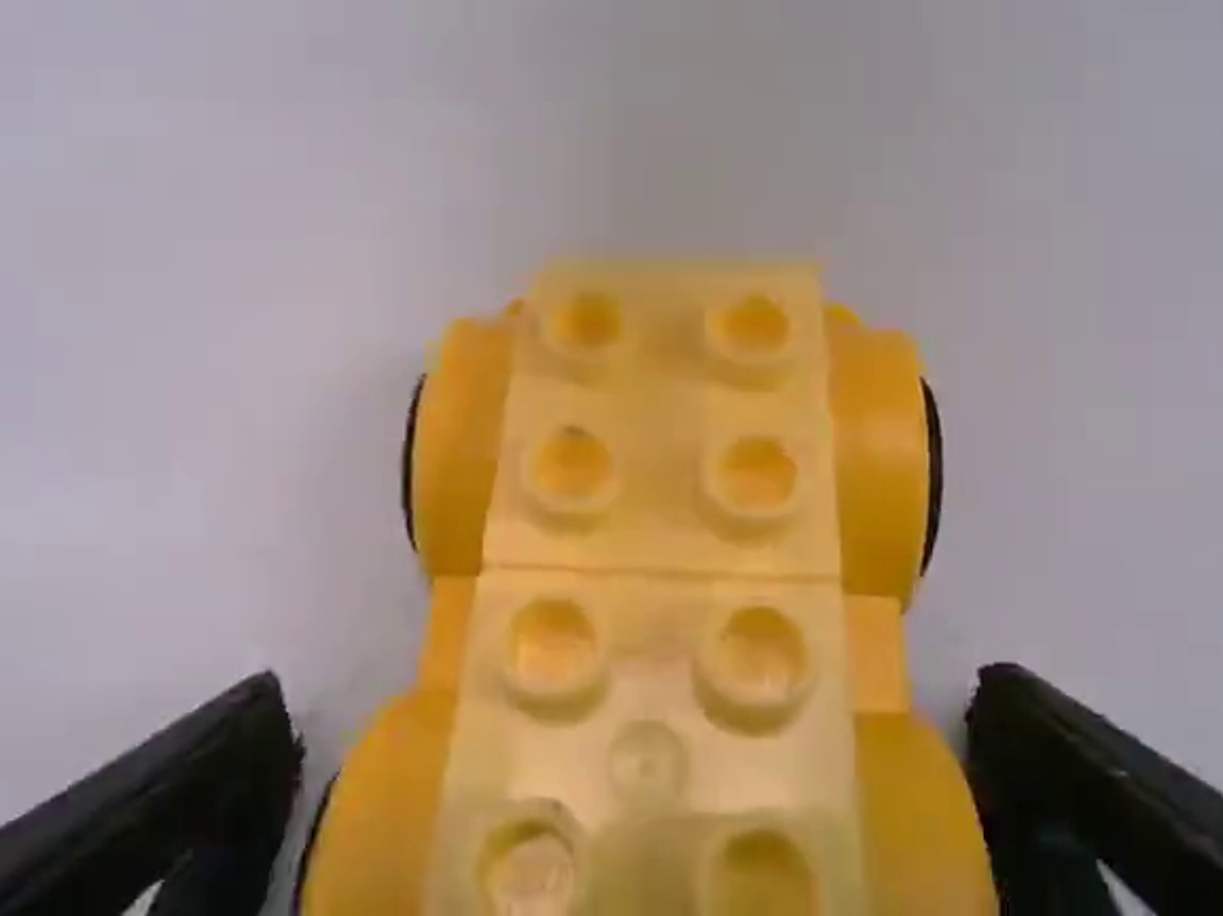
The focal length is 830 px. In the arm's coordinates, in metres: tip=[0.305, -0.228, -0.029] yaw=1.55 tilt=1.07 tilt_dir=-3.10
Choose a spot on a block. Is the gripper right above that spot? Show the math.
Block: pixel (649, 762)
Spot straight below the gripper: (632, 715)
Gap right in the picture ≈ 0.004 m
Gap up in the picture ≈ -0.012 m
Picture right, in the arm's axes = (cos(yaw), sin(yaw)) = (cos(1.55), sin(1.55)) = (0.021, 1.000)
Picture up, in the arm's axes = (-sin(yaw), cos(yaw)) = (-1.000, 0.021)
Move = gap right × picture right + gap up × picture up = 0.004 × (0.021, 1.000) + (-0.012) × (-1.000, 0.021) = (0.012, 0.004) m
New position = tip + move = (0.305, -0.228) + (0.012, 0.004) = (0.317, -0.224) m
Length of the move = √(0.012² + 0.004²) = 0.013 m
Lined up (within 0.02 m)? 0.013 < 0.02, so yes
